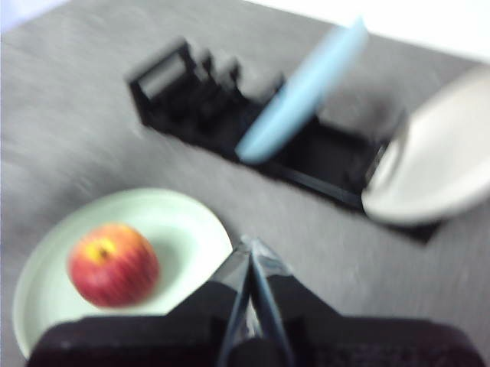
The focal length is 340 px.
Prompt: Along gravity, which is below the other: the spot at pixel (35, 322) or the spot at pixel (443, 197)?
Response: spot at pixel (35, 322)

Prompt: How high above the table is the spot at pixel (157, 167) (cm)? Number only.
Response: 0.0

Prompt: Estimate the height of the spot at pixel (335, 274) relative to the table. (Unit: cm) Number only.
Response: 0.0

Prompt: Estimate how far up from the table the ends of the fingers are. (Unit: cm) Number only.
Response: 21.5

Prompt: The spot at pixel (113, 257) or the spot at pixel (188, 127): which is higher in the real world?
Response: spot at pixel (113, 257)

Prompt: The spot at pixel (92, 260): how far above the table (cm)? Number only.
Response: 6.7

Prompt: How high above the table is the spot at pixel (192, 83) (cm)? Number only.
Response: 5.0

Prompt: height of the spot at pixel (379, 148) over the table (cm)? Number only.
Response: 3.3

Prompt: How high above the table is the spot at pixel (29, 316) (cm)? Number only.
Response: 1.8

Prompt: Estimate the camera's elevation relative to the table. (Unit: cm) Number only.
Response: 33.6

